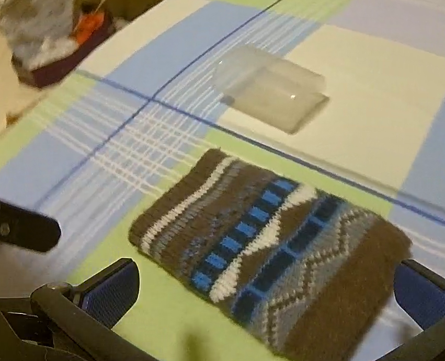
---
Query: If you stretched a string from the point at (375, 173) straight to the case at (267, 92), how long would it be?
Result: 11.2 centimeters
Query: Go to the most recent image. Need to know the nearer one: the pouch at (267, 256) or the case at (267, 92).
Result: the pouch
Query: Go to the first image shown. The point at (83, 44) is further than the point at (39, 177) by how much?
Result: 60.2 centimeters
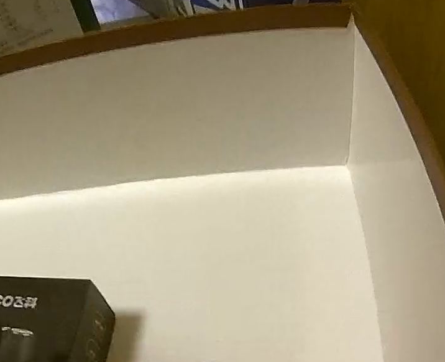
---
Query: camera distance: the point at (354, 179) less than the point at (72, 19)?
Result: yes
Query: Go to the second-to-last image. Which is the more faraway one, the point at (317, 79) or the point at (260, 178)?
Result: the point at (317, 79)
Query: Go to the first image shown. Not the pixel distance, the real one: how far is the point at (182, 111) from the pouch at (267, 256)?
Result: 16.0 centimeters
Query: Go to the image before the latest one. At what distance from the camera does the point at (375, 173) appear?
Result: 24.2 centimeters
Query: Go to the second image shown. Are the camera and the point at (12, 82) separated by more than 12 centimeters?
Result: yes
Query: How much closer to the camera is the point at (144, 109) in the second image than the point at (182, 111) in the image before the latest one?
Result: 4.4 centimeters
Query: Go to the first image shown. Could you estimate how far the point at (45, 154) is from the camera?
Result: 31.5 centimeters
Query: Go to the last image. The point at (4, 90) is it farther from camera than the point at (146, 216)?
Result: no
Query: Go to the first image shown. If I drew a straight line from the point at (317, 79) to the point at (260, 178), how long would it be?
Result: 10.2 centimeters
